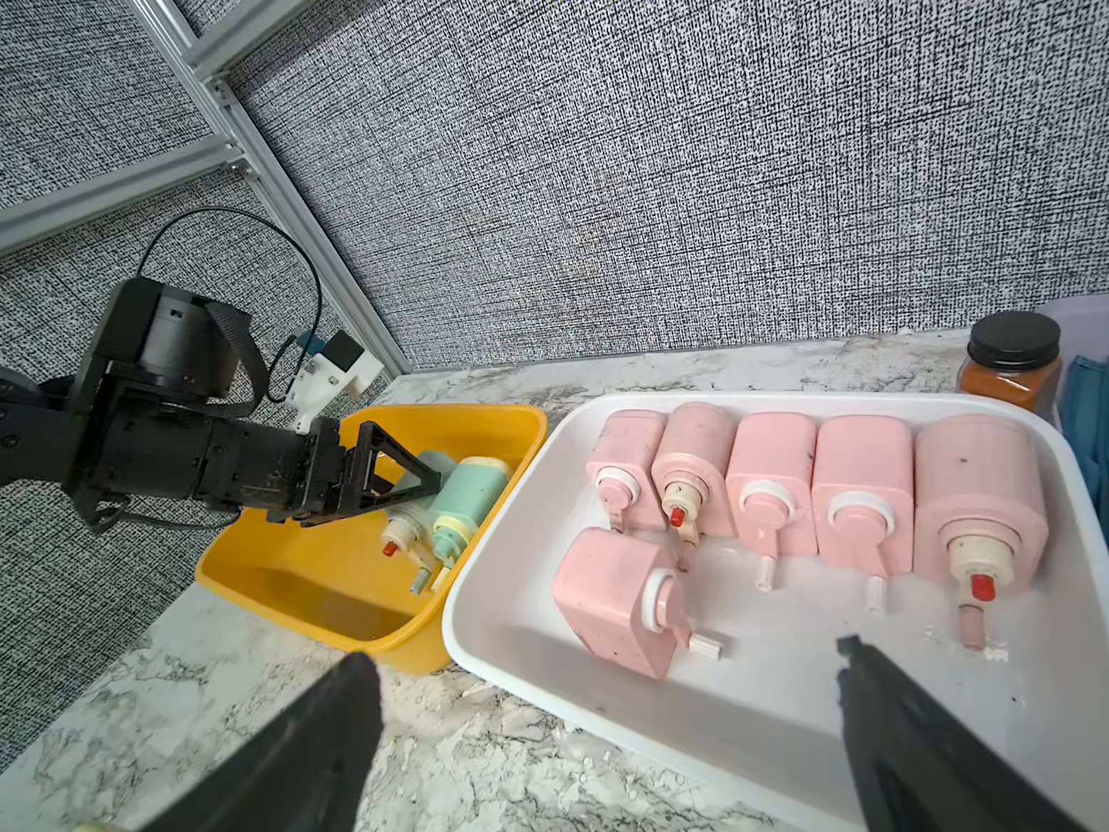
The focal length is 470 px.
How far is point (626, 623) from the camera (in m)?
0.275
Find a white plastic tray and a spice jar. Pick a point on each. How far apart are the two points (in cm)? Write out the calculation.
White plastic tray: pixel (740, 720), depth ≈ 28.3 cm
Spice jar: pixel (1013, 364), depth ≈ 28.6 cm
Gap across the image ≈ 25.9 cm
Depth gap = 28.6 − 28.3 = 0.3 cm
Total distance = √(gap across the image² + depth gap²) = √(25.9² + 0.3²) = 25.9 cm
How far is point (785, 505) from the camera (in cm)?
30.7
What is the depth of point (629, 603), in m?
0.278
